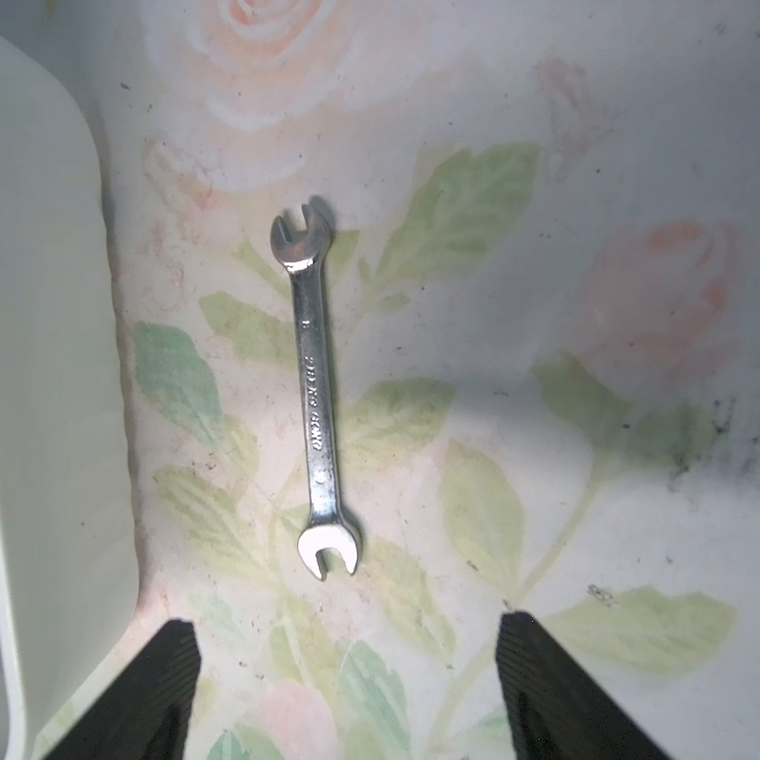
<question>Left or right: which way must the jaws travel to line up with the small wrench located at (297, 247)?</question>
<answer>left</answer>
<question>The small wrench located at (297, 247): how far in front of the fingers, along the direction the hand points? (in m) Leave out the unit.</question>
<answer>0.090</answer>
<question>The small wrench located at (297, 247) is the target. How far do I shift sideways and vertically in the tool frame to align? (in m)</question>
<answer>left 0.013, up 0.058</answer>
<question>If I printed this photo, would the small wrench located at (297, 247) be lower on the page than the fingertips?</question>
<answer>no</answer>
